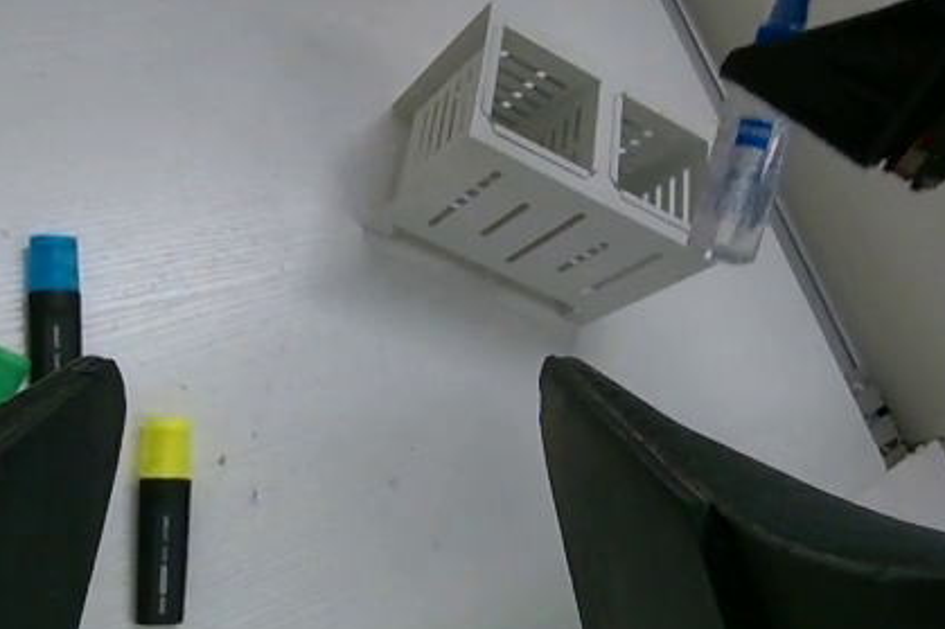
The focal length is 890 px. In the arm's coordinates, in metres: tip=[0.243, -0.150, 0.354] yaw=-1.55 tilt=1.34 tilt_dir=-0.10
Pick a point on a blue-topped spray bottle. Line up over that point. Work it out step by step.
Blue-topped spray bottle: pixel (745, 167)
Where the gripper would land: (42, 571)
Error right in the image ≈ 0.244 m
Error up in the image ≈ 0.156 m
Image right, in the arm's axes = (cos(yaw), sin(yaw)) = (cos(-1.55), sin(-1.55)) = (0.021, -1.000)
Image up, in the arm's axes = (-sin(yaw), cos(yaw)) = (1.000, 0.021)
Move = error right × image right + error up × image up = 0.244 × (0.021, -1.000) + 0.156 × (1.000, 0.021) = (0.161, -0.241) m
Target = tip + move = (0.243, -0.150) + (0.161, -0.241) = (0.404, -0.391) m
Length of the move = √(0.161² + (-0.241)²) = 0.290 m
Already lined up (within 0.02 m)? 0.290 ≥ 0.02, so no
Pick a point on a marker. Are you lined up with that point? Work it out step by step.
Marker: pixel (163, 510)
Where the gripper would land: (42, 571)
Error right in the image ≈ 0.055 m
Error up in the image ≈ 0.031 m
Image right, in the arm's axes = (cos(yaw), sin(yaw)) = (cos(-1.55), sin(-1.55)) = (0.021, -1.000)
Image up, in the arm's axes = (-sin(yaw), cos(yaw)) = (1.000, 0.021)
Move = error right × image right + error up × image up = 0.055 × (0.021, -1.000) + 0.031 × (1.000, 0.021) = (0.032, -0.054) m
Target = tip + move = (0.243, -0.150) + (0.032, -0.054) = (0.275, -0.204) m
Length of the move = √(0.032² + (-0.054)²) = 0.063 m
Lined up (within 0.02 m)? 0.063 ≥ 0.02, so no
